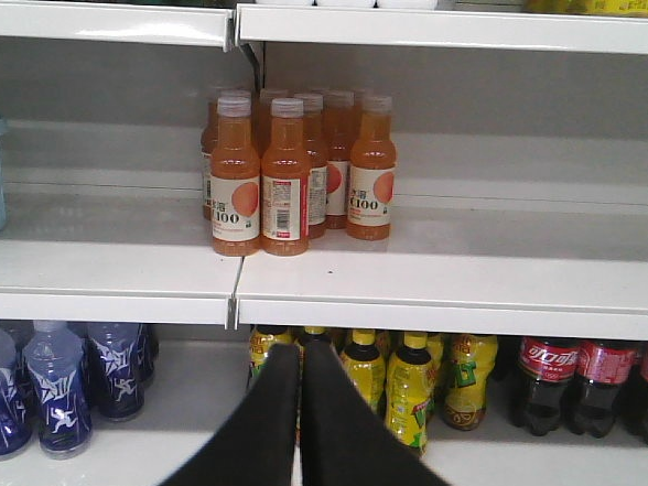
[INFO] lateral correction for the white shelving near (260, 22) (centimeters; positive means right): -3.1
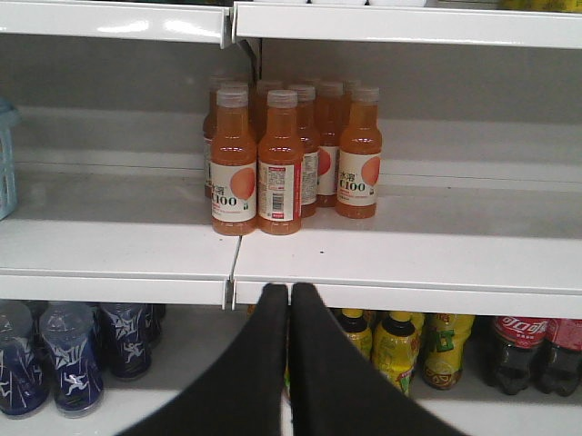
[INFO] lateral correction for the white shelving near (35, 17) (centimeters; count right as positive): -22.9
